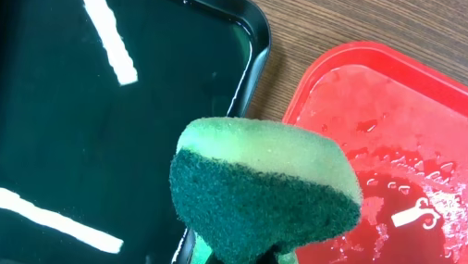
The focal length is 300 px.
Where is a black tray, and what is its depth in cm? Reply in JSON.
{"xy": [63, 129], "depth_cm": 21.9}
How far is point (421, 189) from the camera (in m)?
0.248
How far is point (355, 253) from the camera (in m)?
0.256
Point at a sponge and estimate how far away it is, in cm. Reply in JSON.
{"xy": [266, 195], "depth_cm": 7.3}
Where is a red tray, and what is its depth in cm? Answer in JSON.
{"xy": [441, 147], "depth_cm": 24.1}
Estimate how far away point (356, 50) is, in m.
0.209
